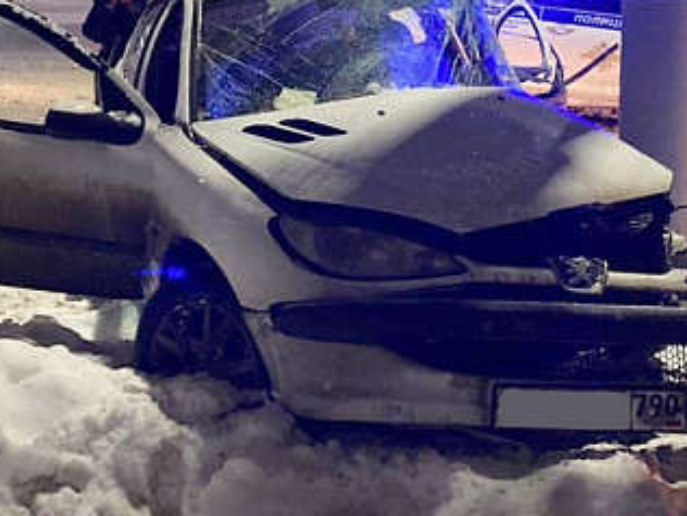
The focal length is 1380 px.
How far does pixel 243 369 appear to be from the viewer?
4822mm

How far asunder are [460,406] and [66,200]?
199 cm

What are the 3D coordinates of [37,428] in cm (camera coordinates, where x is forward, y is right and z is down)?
(460, -101, 56)

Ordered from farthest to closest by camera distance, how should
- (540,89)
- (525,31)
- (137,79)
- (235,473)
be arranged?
(525,31) > (540,89) > (137,79) > (235,473)

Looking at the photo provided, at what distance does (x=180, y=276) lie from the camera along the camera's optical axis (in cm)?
490

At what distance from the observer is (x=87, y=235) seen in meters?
5.41

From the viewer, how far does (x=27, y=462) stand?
4430mm

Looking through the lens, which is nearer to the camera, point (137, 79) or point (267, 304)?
point (267, 304)

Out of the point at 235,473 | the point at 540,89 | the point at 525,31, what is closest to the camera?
the point at 235,473

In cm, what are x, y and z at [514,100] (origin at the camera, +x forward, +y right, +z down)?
(539, 67, -61)

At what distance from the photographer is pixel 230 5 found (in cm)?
555

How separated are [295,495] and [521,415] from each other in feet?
2.41

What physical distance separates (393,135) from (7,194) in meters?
1.74

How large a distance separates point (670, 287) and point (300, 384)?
47.7 inches

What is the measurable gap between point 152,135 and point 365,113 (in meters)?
0.79

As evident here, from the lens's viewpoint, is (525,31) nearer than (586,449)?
No

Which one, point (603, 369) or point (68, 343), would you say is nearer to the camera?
point (603, 369)

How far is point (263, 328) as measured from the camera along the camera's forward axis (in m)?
4.48

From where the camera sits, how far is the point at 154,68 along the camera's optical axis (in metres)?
5.46

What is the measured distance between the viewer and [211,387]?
188 inches

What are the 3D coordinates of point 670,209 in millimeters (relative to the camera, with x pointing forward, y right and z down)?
(4869, 1157, -172)

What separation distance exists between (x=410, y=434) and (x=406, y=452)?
11 centimetres

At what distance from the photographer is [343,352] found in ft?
14.2
